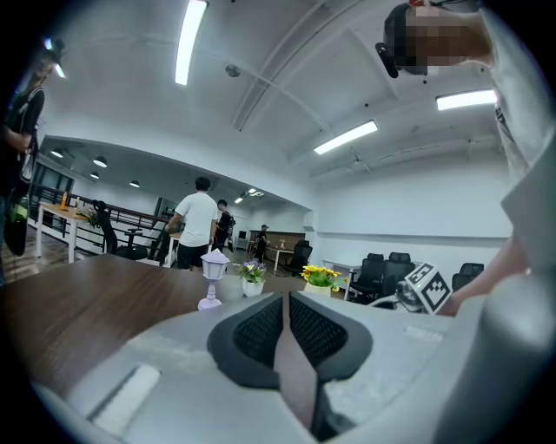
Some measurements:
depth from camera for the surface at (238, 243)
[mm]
about 5311 mm
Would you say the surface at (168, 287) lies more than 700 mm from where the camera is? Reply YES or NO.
NO
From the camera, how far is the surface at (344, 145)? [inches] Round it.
about 98 in
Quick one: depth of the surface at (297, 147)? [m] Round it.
about 3.17 m
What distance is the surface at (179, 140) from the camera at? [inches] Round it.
about 81 in
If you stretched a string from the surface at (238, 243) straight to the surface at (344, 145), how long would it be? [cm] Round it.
about 498 cm
